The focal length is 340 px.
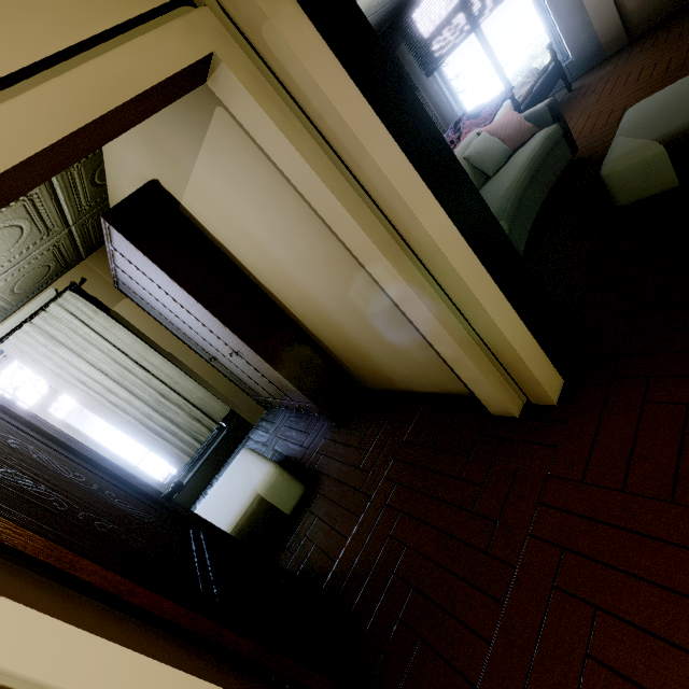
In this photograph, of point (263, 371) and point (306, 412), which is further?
point (306, 412)

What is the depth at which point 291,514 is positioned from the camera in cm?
273

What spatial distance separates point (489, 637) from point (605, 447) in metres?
0.90

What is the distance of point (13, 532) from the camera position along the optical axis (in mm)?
918

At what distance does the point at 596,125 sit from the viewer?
3842 mm

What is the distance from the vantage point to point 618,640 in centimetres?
108

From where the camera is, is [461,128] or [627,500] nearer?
[627,500]

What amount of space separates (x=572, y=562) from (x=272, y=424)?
349 cm

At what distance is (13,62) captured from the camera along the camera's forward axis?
0.89m

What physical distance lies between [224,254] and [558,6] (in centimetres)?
656

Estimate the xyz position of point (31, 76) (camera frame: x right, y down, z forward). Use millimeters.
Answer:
(-854, -730, 940)

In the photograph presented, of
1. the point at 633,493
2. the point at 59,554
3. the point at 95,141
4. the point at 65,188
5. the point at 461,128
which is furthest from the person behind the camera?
the point at 461,128

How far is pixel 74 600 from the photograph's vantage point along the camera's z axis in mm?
949

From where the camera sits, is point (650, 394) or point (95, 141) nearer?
point (95, 141)

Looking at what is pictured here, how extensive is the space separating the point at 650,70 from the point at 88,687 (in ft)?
21.0

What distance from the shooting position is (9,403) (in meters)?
1.56

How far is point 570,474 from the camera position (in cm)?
151

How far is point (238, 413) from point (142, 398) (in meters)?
1.17

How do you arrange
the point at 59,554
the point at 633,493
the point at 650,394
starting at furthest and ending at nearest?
the point at 650,394
the point at 633,493
the point at 59,554

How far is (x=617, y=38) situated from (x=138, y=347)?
7974 millimetres

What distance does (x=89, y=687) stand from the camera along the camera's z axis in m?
0.87

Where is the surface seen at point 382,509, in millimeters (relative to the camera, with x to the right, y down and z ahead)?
(234, 1012, 2109)

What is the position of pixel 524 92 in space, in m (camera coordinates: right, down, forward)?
(2.51, -3.52, 4.80)
